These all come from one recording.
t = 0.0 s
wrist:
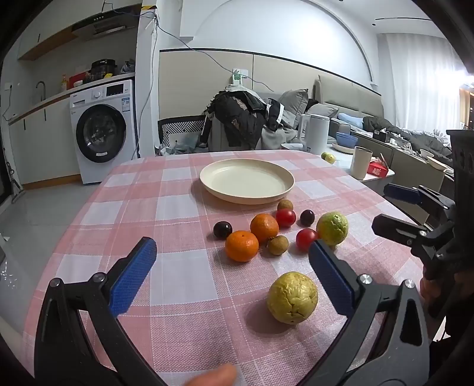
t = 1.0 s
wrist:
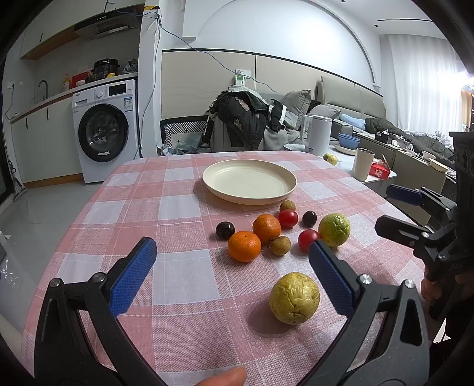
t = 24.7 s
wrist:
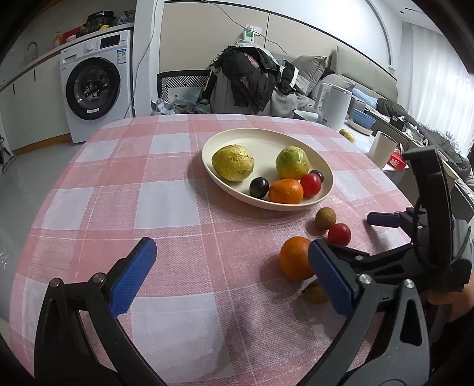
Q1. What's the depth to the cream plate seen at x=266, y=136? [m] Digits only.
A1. 0.398

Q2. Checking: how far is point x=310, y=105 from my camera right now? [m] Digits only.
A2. 1.458

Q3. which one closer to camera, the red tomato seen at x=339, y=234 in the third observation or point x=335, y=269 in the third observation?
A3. point x=335, y=269 in the third observation

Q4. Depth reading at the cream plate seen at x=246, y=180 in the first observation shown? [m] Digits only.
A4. 0.494

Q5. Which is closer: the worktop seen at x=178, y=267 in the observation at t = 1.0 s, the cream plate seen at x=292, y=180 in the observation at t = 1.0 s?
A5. worktop

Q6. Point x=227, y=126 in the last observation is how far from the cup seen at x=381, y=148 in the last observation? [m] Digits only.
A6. 0.721

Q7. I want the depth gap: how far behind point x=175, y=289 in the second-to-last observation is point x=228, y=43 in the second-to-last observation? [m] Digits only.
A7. 1.489

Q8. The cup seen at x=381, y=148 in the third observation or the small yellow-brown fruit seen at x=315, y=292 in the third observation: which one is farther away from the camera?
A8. cup

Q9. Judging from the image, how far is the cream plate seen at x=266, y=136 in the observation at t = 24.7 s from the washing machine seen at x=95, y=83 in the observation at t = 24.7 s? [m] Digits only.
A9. 1.662

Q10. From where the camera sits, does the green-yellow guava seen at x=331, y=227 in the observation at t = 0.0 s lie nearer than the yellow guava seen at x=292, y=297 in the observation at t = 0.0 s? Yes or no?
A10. No

